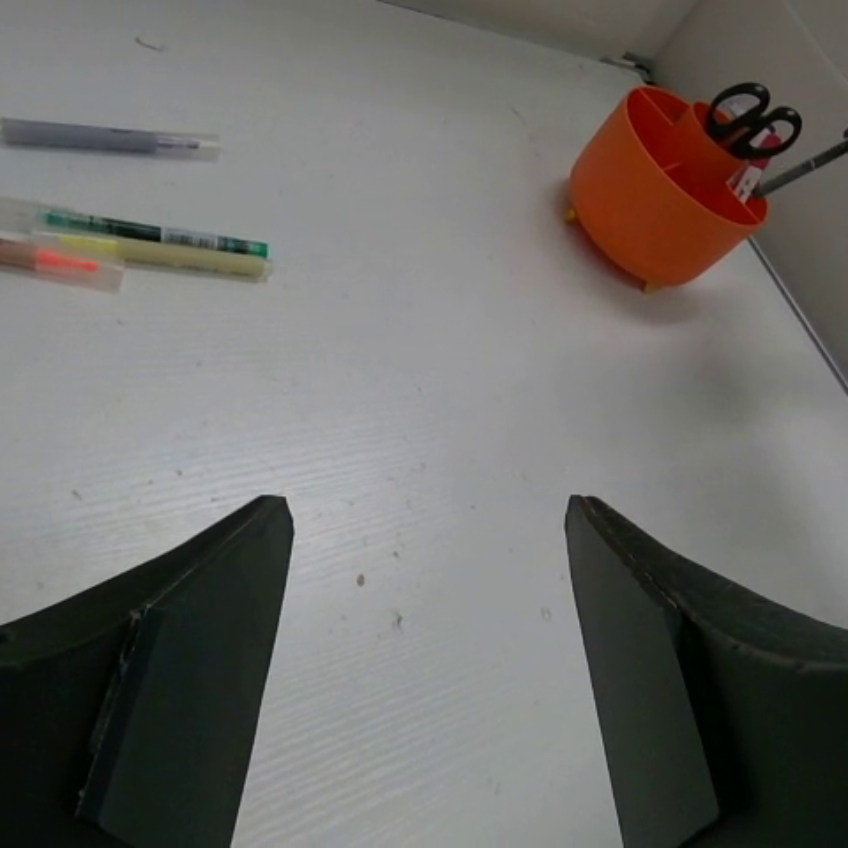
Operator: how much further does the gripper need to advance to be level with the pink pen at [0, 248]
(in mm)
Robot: Approx. 185 millimeters.
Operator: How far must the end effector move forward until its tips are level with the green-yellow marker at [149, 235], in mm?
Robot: About 228 millimeters along the axis.
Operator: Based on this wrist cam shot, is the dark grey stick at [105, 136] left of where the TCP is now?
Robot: yes
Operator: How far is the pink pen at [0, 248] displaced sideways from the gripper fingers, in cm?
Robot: 20.3 centimeters left.
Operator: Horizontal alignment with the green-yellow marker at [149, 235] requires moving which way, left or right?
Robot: My answer: left.
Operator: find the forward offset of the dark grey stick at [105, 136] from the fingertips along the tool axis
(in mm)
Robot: The dark grey stick at [105, 136] is 284 millimeters ahead.
